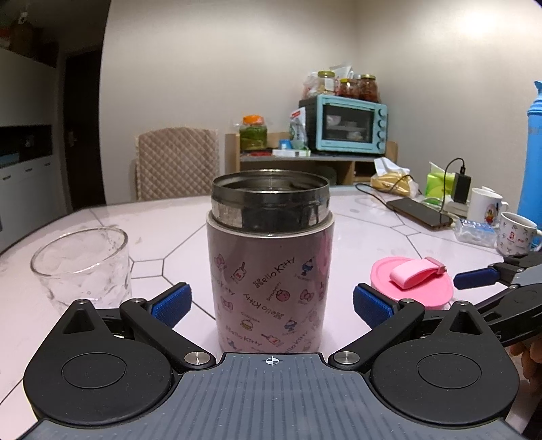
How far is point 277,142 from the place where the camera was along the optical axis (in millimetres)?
1376

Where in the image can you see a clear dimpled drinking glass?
[83, 267]

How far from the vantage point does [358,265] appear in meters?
0.312

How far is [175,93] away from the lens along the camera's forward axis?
115.1 cm

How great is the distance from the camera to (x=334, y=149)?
121.8cm

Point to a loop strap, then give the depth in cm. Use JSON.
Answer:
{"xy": [412, 283], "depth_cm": 20.4}

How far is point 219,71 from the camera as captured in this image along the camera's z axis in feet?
3.847

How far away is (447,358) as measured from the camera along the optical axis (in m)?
0.051

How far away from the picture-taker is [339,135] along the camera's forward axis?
122.5cm

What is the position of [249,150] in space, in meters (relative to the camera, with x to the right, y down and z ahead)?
(-0.115, -0.361, 1.209)

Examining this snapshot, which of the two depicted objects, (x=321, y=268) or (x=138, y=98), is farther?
(x=138, y=98)

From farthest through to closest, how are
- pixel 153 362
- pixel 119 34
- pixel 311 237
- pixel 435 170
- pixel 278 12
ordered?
pixel 278 12 > pixel 119 34 > pixel 435 170 > pixel 311 237 > pixel 153 362

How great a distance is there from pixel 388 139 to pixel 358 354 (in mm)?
1445

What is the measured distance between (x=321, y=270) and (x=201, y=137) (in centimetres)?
117.8

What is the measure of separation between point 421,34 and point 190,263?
1.401 meters

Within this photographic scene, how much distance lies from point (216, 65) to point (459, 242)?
1.349 metres

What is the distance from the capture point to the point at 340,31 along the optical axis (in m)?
1.244

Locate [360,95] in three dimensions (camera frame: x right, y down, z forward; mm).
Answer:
(471, -690, 1183)

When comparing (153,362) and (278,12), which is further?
(278,12)
